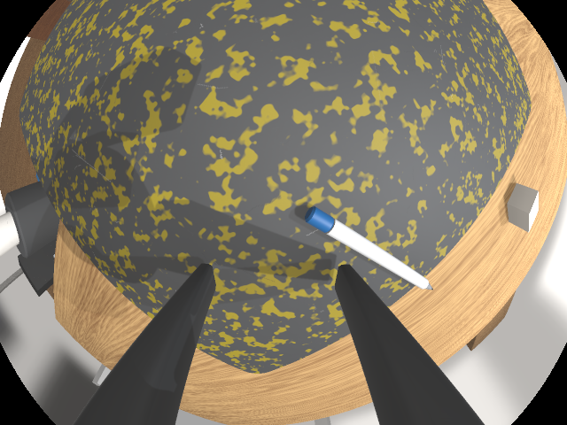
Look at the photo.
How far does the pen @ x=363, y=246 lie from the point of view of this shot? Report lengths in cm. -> 8.8
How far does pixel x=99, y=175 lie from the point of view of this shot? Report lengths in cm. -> 7.7
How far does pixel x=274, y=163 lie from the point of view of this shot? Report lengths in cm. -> 8.1
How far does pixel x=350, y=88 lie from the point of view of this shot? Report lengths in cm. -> 7.1
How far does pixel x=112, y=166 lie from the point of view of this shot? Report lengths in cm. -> 7.7
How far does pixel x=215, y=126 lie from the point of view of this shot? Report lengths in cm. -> 7.5
